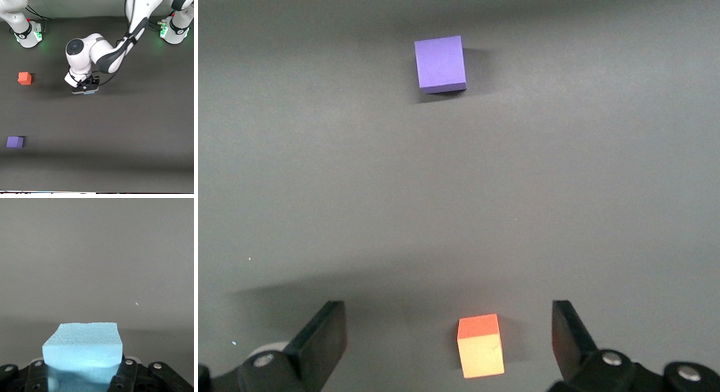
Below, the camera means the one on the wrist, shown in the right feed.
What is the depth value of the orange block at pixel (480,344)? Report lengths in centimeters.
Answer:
51.8 centimeters
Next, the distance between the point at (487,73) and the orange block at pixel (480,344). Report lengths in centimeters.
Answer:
39.7 centimeters
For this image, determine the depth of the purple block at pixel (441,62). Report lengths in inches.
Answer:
18.1 inches
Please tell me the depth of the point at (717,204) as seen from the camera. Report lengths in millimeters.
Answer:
523 millimeters
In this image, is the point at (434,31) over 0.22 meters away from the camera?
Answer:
Yes
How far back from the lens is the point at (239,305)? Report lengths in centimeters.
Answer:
59.0 centimeters
